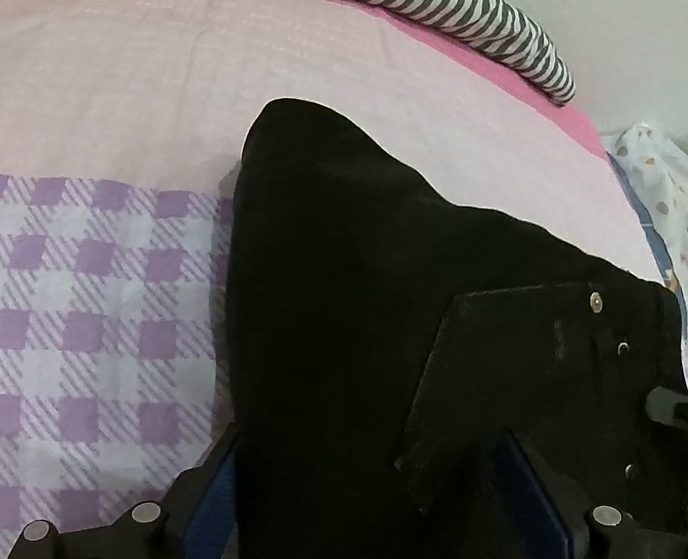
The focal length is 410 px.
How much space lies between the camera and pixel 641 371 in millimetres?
166

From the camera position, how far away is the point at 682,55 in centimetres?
53.2

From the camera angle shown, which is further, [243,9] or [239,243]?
[243,9]

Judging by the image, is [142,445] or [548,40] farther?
[548,40]

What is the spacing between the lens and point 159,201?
0.141m

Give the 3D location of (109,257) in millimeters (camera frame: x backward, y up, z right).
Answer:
(-122, 9, -79)

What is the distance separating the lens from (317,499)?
10.2 cm

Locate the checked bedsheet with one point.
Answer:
(9,338)

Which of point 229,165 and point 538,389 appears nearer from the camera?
point 538,389

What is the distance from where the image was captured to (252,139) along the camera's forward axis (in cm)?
15.0

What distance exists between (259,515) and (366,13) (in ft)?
1.235

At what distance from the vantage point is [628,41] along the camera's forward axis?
1.710 ft

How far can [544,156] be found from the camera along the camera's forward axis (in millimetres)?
368

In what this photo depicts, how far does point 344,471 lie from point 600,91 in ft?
2.826

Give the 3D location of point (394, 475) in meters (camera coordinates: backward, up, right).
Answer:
(-0.108, -0.056, 0.014)

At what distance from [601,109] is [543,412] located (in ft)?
2.742

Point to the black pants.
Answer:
(376, 285)

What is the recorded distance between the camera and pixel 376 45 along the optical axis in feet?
0.942

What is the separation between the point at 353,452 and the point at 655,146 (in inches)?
41.43
